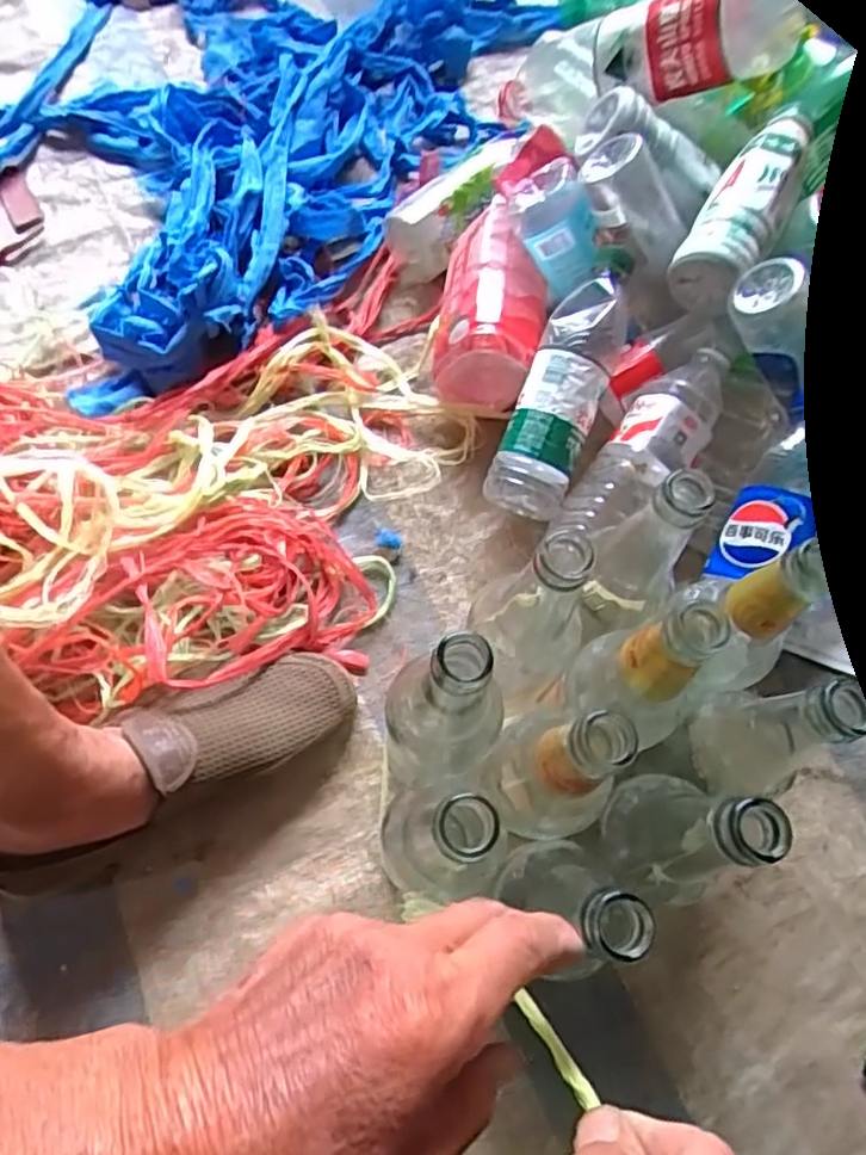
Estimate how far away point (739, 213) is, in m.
0.556
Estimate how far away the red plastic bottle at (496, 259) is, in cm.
64.5
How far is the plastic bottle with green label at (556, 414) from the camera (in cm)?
59.1
